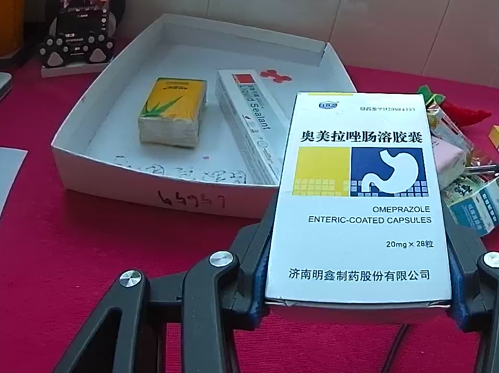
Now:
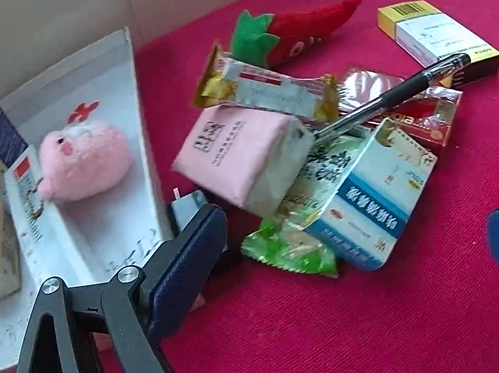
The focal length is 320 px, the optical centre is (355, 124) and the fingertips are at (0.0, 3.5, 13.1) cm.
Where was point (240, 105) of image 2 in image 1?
[435, 134]
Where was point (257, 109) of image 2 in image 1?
[443, 140]
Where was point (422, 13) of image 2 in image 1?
out of view
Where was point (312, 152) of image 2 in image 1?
[458, 177]
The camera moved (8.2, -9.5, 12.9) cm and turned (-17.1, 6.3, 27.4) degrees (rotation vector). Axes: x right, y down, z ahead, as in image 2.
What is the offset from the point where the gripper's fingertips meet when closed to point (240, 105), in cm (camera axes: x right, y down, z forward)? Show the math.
Same point in image 1: (435, 134)
Lens distortion: small
Corrected for the turn = (435, 134) rotated by (17.1, -6.3, -27.4) degrees = (375, 9)
Parallax in x = 375 - 240 = 135 px
Pixels from centre = 375 - 355 = 20 px
Depth = (focal length * move right - pixels from centre * move ahead) / parallax = (320 * 8.2 - 20 * 12.9) / 135 = (2624 - 258) / 135 = 2366 / 135 = 17.5 cm
Right of the camera: about -6.6 cm
Down from the camera: about -1.1 cm
From the fingertips = (right, down, depth) - fingertips = (-6.6, -1.1, 17.5) - (0.0, 3.5, 13.1) = (-6.6, -4.6, 4.4) cm
Is that point where the fingertips would close? no
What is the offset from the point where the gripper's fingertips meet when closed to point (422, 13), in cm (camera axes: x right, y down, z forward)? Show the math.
Same point in image 1: out of view, so can't triangulate
Depth by eye: about 28.7 cm
Right of the camera: about 6.3 cm
Down from the camera: about -10.7 cm
From the fingertips = (right, down, depth) - fingertips = (6.3, -10.7, 28.7) - (0.0, 3.5, 13.1) = (6.3, -14.2, 15.6) cm
Is that point where the fingertips would close? no
